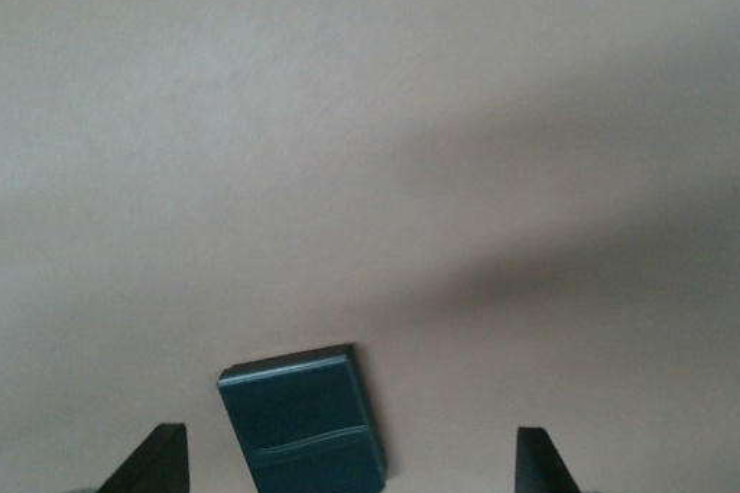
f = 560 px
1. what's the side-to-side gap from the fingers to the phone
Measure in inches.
left 1.4
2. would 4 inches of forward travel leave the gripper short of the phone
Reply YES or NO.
YES
